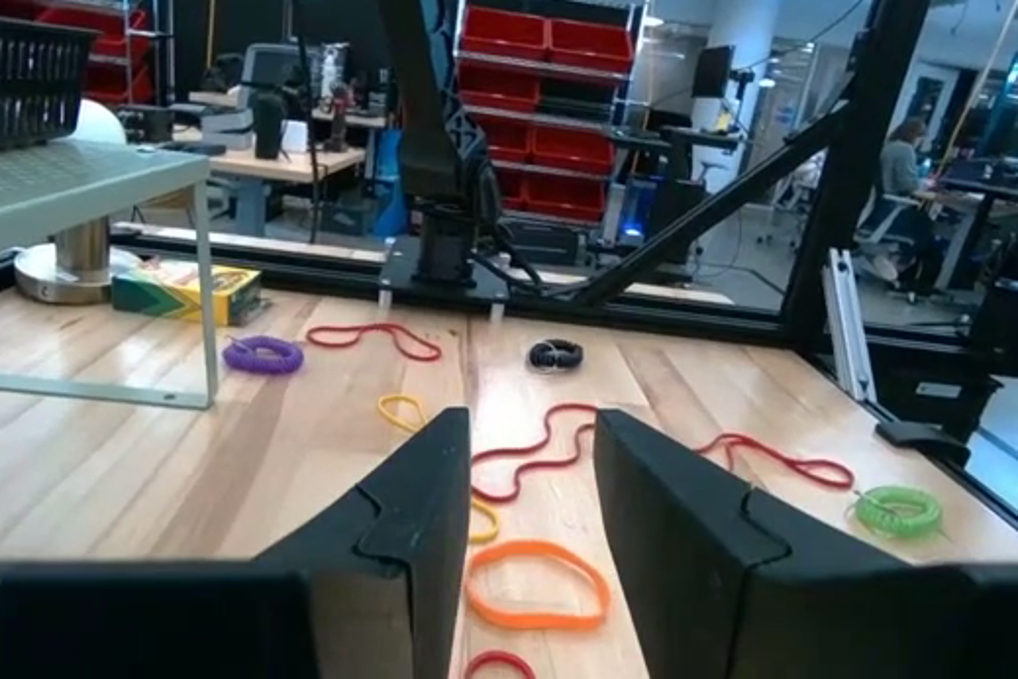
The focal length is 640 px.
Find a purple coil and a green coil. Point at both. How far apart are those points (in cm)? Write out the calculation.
Purple coil: at (279, 362), depth: about 44.5 cm
Green coil: at (897, 511), depth: about 36.0 cm
Gap across the image: about 38.8 cm
Depth gap = 44.5 - 36.0 = 8.5 cm
Distance = sqrt(gap across the image^2 + depth gap^2) = sqrt(38.8^2 + 8.5^2) = 39.7 cm
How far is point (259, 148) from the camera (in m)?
1.813
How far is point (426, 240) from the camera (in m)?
0.607
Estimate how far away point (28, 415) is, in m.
0.355
